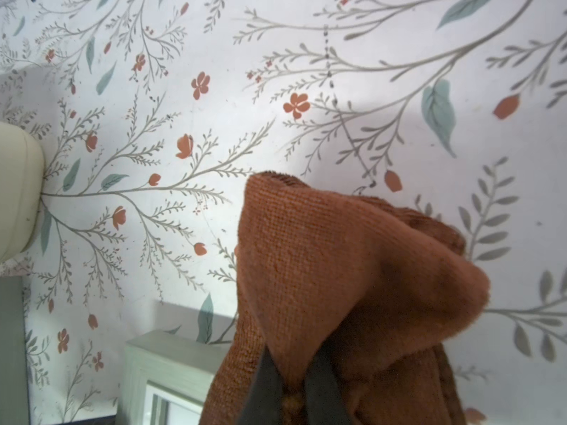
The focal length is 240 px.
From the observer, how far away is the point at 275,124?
136 mm

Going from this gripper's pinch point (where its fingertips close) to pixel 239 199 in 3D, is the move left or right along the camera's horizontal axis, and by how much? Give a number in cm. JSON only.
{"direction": "left", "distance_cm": 3.0}

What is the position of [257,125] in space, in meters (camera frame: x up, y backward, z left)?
(0.048, -0.141, 0.015)

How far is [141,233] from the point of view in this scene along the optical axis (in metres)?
0.173

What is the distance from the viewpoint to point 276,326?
0.234 feet

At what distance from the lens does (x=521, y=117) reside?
0.297 ft

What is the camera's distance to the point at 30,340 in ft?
0.711

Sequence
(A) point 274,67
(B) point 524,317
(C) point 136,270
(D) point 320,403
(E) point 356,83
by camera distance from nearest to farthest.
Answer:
(D) point 320,403, (B) point 524,317, (E) point 356,83, (A) point 274,67, (C) point 136,270

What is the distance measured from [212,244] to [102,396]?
0.440 ft

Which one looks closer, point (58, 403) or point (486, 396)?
point (486, 396)

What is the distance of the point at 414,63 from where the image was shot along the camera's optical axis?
0.356 ft

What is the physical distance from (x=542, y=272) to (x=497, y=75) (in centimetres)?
7.5

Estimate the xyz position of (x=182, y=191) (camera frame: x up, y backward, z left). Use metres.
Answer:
(0.013, -0.160, 0.067)

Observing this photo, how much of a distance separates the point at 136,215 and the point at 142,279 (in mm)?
43

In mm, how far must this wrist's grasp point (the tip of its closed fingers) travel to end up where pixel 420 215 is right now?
72

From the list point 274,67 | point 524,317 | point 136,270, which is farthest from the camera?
point 136,270

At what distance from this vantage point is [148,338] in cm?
14.8

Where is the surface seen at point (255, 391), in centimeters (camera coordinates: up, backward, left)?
(-4.5, -6.5, 0.7)

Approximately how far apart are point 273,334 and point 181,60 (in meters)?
0.183

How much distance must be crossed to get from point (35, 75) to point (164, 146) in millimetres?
219

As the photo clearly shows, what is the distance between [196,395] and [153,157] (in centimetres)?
14.2

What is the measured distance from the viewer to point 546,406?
0.081 meters

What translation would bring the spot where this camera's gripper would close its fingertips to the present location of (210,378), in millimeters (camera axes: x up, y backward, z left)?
(-27, -24, 40)

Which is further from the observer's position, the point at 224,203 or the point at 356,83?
the point at 224,203

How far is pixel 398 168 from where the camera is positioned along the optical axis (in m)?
0.108

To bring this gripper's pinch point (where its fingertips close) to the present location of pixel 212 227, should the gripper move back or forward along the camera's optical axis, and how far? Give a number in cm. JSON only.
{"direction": "forward", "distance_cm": 5.2}

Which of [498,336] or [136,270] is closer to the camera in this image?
[498,336]
